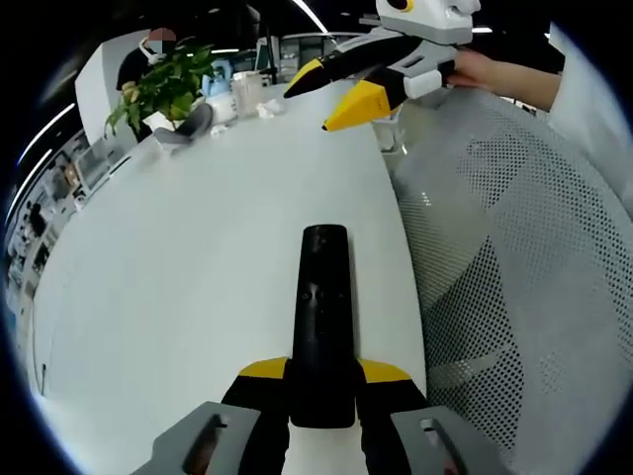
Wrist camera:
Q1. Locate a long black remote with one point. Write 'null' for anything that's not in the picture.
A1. [321, 307]

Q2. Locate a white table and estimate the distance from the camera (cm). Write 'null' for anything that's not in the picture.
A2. [179, 257], 17.9 cm

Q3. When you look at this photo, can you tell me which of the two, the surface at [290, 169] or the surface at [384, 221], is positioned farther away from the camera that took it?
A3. surface at [290, 169]

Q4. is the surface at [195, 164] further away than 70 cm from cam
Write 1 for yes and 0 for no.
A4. 0

